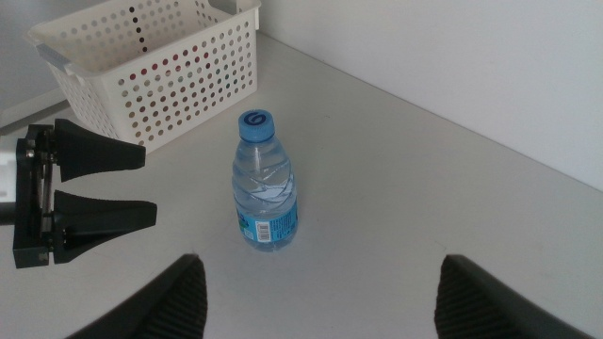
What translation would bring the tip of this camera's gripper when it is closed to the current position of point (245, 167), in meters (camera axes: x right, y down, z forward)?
(-0.060, -0.034, 0.283)

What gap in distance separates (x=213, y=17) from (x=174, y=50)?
0.183 meters

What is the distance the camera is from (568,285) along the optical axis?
429mm

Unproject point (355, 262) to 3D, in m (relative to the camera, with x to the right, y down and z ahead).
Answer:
(0.058, 0.100, 0.459)

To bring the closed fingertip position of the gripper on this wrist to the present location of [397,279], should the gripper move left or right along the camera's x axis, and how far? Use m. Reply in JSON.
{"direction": "right", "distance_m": 0.092}

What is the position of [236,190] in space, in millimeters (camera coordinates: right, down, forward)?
(-65, 21, 424)

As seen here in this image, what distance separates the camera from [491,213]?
50.3 centimetres

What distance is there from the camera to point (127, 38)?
67.0 cm

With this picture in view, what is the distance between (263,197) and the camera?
1.355ft

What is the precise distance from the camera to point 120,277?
0.453 m

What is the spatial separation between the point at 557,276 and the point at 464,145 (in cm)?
21.4

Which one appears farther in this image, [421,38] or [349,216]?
[421,38]

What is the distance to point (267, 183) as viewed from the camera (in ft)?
1.332

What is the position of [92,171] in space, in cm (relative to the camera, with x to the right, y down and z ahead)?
(-18.5, 0.2, 38.0)

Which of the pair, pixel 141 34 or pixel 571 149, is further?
pixel 141 34

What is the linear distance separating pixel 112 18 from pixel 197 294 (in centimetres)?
64.0

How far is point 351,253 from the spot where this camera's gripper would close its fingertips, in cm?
35.7

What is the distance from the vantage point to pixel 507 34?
1.675ft

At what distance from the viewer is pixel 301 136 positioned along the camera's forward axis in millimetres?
621

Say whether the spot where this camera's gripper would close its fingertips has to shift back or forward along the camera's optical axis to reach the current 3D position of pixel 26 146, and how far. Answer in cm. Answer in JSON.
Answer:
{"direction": "forward", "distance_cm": 18.4}

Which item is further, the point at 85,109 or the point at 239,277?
the point at 85,109

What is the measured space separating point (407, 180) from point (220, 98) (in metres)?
0.301

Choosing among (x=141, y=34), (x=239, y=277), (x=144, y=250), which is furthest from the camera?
(x=141, y=34)

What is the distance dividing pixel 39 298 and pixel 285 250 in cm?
25.7

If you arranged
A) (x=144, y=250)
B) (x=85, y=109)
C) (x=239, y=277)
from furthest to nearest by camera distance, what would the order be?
(x=85, y=109), (x=144, y=250), (x=239, y=277)

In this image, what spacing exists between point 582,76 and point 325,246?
0.342 meters

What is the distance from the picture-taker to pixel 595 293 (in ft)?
1.382
